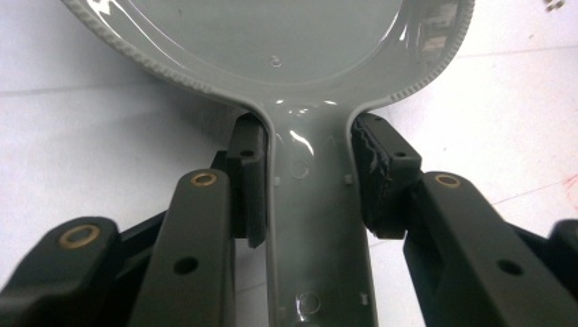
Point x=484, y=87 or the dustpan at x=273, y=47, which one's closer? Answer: The dustpan at x=273, y=47.
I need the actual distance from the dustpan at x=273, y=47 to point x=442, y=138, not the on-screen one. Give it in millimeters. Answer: About 109 mm.
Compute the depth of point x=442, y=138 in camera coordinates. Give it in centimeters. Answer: About 16.8 cm.
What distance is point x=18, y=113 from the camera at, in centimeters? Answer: About 11.0 cm.
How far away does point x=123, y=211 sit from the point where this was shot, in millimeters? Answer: About 113 mm.
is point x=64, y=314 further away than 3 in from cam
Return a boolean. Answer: False
